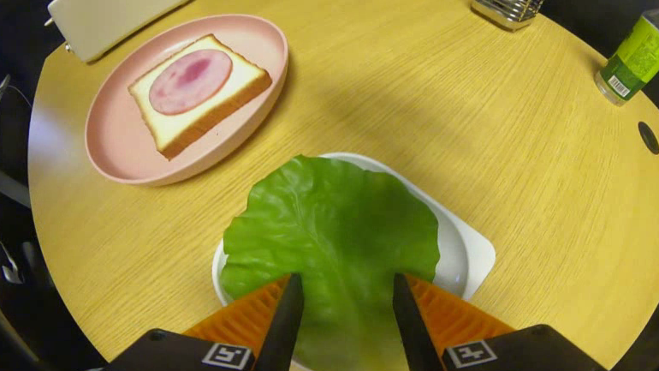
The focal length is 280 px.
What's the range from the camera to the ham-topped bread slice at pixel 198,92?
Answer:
7.9 inches.
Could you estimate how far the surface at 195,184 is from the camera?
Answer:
8.1 inches.
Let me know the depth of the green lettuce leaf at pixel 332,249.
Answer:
6.0 inches.
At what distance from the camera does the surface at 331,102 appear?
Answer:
8.9 inches.
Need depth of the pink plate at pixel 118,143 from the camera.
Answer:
8.3 inches.
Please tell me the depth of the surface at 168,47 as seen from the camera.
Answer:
9.8 inches.
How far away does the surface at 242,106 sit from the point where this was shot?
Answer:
8.4 inches.
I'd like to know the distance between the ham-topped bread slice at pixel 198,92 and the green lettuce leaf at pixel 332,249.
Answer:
6.8 inches.
